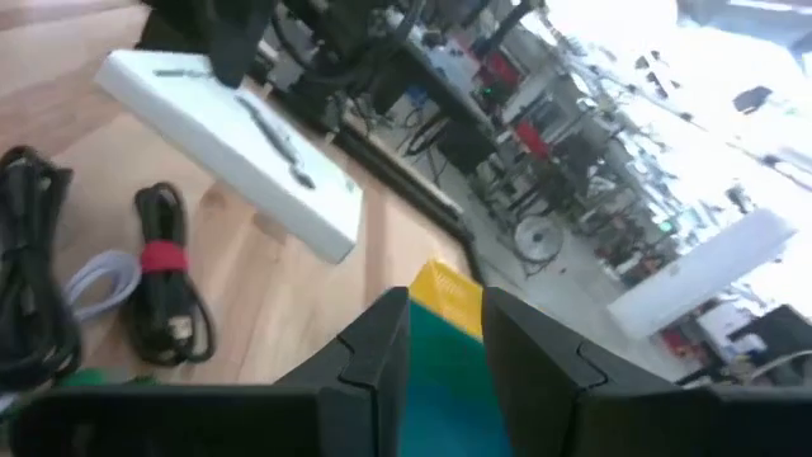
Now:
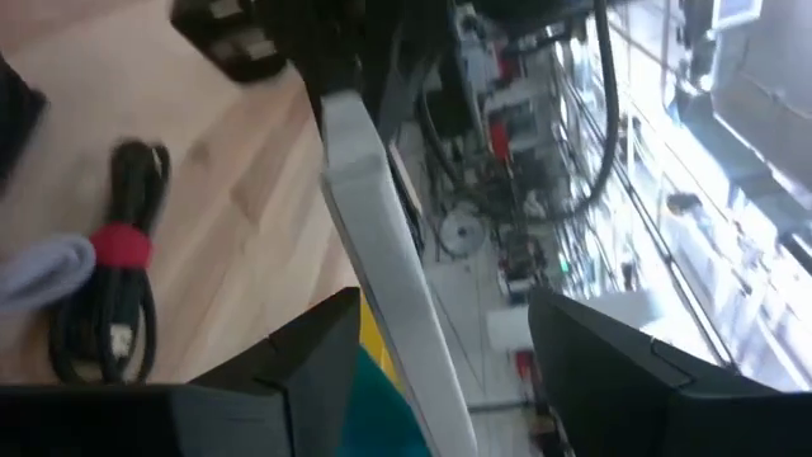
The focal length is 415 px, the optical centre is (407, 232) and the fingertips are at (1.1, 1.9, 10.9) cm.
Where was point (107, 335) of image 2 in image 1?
[169, 326]
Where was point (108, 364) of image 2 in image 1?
[178, 344]
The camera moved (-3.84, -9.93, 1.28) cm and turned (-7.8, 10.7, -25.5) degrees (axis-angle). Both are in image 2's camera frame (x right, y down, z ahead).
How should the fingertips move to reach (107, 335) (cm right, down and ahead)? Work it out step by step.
In image 1: (169, 326)
Lens distortion: small
Without the rotation = (169, 326) rotated by (7.8, -10.7, 25.5) degrees = (48, 134)
Disparity in y = 134 − 335 = -201 px
Pixels from centre = 134 − 232 = -98 px
Depth = (focal length × move down − pixels from centre × move ahead) ÷ disparity = (415 × (-9.93) − (-98) × 1.28) ÷ (-201) = (-4120.95 − (-125.44)) ÷ (-201) = -3995.51 ÷ (-201) = 19.9 cm
Right of the camera ≈ -14.6 cm
Down from the camera ≈ 5.0 cm
From the fingertips = (right, down, depth) − fingertips = (-14.6, 5.0, 19.9) − (1.1, 1.9, 10.9) = (-15.7, 3.1, 9.0) cm
Between the fingers? no
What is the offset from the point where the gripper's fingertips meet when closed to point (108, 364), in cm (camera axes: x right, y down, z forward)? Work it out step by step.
In image 1: (178, 344)
Lens distortion: small
Without the rotation = (178, 344) rotated by (7.8, -10.7, 25.5) degrees = (51, 158)
Disparity in y = 158 − 364 = -206 px
Pixels from centre = 158 − 232 = -74 px
Depth = (focal length × move down − pixels from centre × move ahead) ÷ disparity = (415 × (-9.93) − (-74) × 1.28) ÷ (-206) = (-4120.95 − (-94.72)) ÷ (-206) = -4026.23 ÷ (-206) = 19.5 cm
Right of the camera ≈ -14.2 cm
Down from the camera ≈ 6.3 cm
From the fingertips = (right, down, depth) − fingertips = (-14.2, 6.3, 19.5) − (1.1, 1.9, 10.9) = (-15.3, 4.4, 8.6) cm
Between the fingers? no
